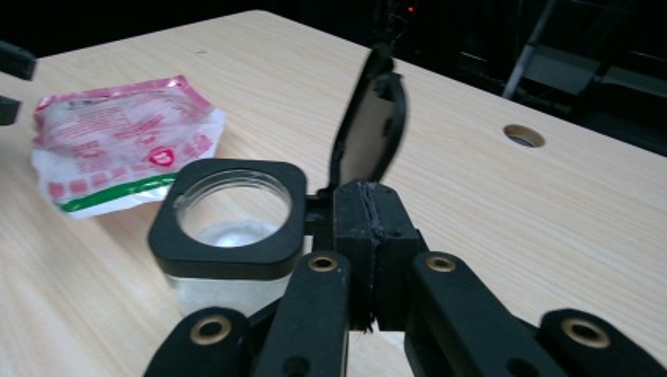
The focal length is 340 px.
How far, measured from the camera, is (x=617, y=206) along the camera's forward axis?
1.098 ft

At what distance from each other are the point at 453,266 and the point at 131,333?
20.9 centimetres

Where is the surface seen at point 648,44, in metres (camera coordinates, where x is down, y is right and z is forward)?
(-0.319, 0.702, 0.757)

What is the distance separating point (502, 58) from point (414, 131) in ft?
5.31

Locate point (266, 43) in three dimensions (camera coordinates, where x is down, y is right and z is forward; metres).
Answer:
(-0.234, -0.107, 0.550)

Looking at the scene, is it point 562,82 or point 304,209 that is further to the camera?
point 562,82

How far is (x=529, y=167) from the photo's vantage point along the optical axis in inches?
14.50

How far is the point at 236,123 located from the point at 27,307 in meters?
0.23

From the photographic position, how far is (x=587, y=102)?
3.068 ft

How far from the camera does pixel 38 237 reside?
24.5 centimetres

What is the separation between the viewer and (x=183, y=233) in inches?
6.30

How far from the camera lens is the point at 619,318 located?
0.796 ft

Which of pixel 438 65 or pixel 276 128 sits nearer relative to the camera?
pixel 276 128

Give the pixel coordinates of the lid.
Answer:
(370, 131)

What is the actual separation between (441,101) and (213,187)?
1.173ft

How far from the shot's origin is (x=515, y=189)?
33.9cm

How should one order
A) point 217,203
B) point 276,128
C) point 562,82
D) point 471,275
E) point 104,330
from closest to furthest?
point 471,275
point 104,330
point 217,203
point 276,128
point 562,82

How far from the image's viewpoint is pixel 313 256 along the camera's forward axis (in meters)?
0.07
